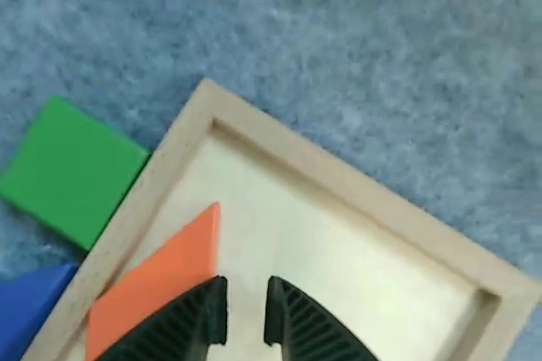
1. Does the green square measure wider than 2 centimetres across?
yes
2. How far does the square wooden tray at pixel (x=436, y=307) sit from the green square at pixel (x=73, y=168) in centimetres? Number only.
12.0
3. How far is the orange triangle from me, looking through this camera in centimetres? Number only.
12.6
